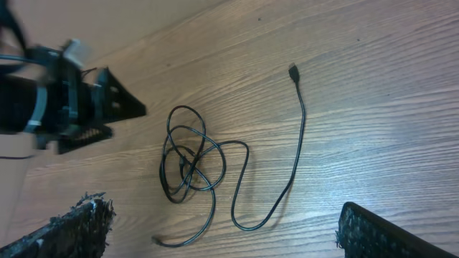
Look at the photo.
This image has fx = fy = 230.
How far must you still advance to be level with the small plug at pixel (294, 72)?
The small plug at pixel (294, 72): 387 millimeters.
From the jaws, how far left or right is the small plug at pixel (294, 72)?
128 millimeters to the right to line up with the small plug at pixel (294, 72).
